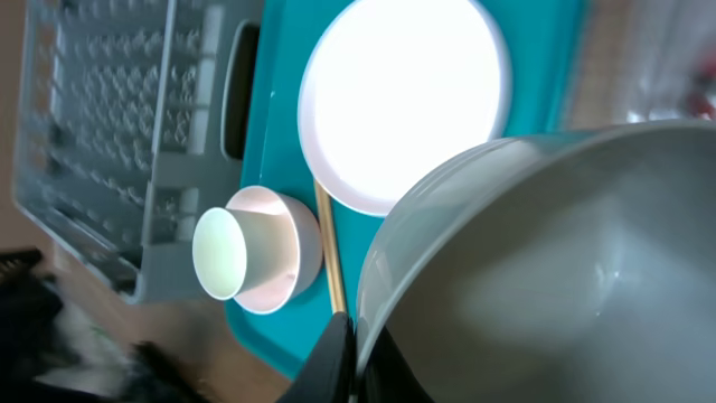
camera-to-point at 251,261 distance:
11 inches.
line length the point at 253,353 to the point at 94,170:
17 inches.
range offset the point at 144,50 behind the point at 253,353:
6 inches.
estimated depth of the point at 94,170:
24 inches.
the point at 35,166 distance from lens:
25 inches.
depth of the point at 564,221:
5 inches.
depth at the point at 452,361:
5 inches.
